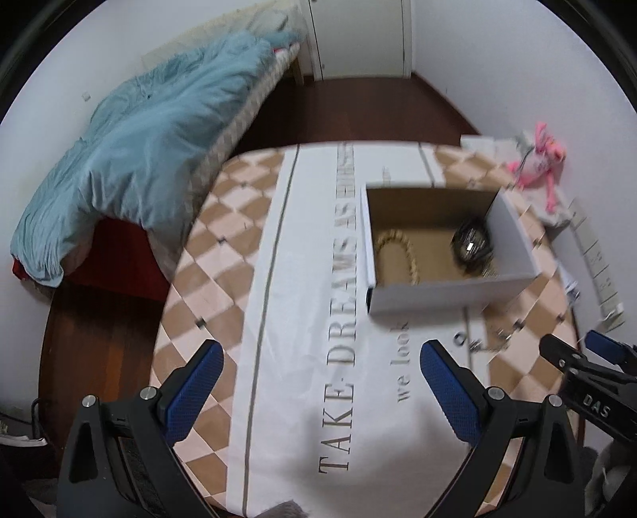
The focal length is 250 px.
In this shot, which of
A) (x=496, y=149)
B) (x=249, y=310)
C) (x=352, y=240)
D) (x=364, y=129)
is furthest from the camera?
(x=364, y=129)

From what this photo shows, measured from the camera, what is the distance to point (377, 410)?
203 mm

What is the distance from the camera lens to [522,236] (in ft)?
0.636

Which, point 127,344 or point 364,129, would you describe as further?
point 364,129

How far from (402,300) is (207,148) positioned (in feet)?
1.686

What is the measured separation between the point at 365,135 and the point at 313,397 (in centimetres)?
132.4

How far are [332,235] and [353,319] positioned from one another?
0.113 m

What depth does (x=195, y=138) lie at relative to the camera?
410mm

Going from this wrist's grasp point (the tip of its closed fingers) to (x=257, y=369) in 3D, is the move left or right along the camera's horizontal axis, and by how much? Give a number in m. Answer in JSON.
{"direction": "left", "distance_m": 0.066}

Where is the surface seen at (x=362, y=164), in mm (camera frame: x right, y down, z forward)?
(70, -176, 374)

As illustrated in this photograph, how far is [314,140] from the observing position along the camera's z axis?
47.55 inches

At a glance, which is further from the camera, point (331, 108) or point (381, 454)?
point (331, 108)

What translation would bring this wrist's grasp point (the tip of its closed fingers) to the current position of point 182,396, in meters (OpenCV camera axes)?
(-0.048, 0.009, -0.062)

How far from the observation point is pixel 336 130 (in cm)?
124.0

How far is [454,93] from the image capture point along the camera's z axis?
111.5 centimetres

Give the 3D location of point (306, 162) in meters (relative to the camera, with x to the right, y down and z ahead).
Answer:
(-0.024, -0.189, 0.395)

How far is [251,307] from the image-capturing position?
0.274 m

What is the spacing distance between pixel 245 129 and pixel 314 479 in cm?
79.2

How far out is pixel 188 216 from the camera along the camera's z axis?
1.363 feet

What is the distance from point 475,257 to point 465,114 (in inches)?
57.73

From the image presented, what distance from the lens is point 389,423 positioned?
0.194 meters

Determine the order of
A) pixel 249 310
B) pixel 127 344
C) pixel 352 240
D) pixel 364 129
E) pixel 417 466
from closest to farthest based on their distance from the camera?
pixel 417 466 → pixel 249 310 → pixel 352 240 → pixel 127 344 → pixel 364 129

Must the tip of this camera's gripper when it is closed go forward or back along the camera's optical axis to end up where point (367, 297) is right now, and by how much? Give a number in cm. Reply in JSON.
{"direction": "forward", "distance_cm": 8.4}

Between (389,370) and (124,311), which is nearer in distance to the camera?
(389,370)

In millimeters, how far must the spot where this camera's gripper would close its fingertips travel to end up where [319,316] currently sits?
129

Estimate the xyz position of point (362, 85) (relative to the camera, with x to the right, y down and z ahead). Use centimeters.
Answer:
(36.1, -159.1, 163.2)

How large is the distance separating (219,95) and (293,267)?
1.768 ft
